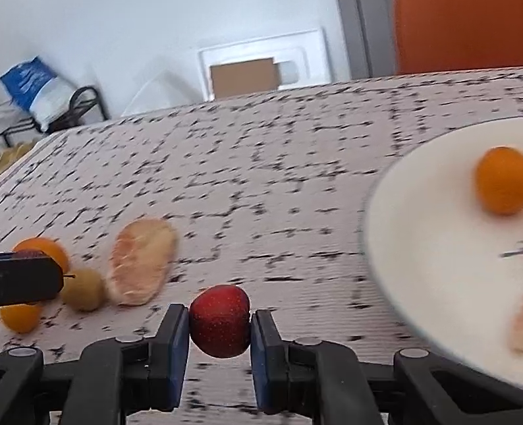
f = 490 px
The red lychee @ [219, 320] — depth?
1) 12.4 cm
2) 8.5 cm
1) 12.4 cm
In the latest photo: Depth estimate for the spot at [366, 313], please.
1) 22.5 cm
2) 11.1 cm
1) 22.5 cm
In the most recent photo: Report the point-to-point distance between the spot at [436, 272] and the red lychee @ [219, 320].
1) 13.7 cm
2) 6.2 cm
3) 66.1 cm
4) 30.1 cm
1) 13.7 cm
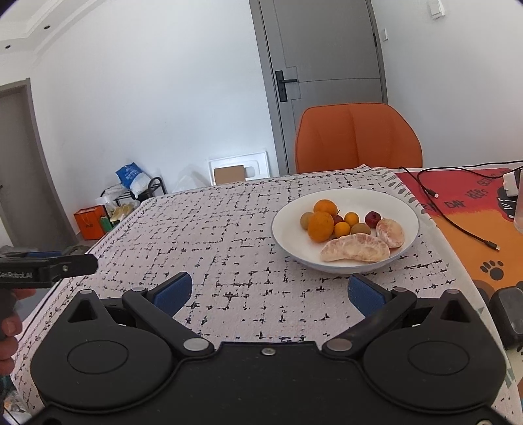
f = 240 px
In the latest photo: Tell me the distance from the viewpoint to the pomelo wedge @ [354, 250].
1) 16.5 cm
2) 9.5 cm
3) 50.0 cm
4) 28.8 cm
4) 28.8 cm
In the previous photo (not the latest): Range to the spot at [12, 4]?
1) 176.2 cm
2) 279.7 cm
1) 176.2 cm
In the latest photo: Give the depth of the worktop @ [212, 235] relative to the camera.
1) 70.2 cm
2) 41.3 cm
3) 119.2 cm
2) 41.3 cm
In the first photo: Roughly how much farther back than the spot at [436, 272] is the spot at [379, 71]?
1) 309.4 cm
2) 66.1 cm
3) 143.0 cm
3) 143.0 cm
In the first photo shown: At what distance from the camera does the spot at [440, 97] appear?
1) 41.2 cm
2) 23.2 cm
1) 41.2 cm
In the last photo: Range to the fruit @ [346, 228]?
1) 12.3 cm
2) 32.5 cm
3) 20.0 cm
2) 32.5 cm
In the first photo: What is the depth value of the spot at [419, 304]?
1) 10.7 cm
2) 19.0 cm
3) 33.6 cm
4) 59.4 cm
2) 19.0 cm
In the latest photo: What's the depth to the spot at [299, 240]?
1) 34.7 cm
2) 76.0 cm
1) 34.7 cm
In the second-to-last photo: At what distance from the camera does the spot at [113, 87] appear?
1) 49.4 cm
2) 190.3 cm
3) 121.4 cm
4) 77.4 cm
2) 190.3 cm
